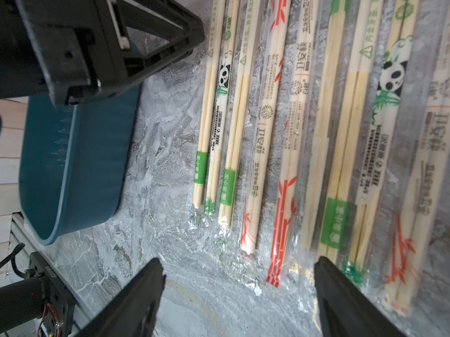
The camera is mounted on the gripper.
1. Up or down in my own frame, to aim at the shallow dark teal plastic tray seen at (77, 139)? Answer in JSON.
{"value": "up"}
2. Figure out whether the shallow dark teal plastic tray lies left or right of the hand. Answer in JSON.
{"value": "left"}
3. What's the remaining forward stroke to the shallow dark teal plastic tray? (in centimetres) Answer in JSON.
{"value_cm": 11.4}
